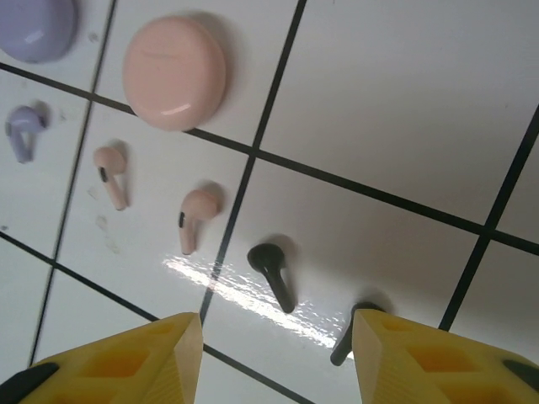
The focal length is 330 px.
1. A stop to keep the purple earbud @ <24, 130> from being dragged toward the gripper should go on which side of the purple earbud @ <24, 130>, left or right, in the camera's view?
Right.
2. If the image were cropped to keep only x >= width / 2, would the part of the pink case @ <174, 71> be cut out?
Yes.
3. If the purple earbud @ <24, 130> gets towed away from the middle of the image, which side goes first, left or right?
Left.
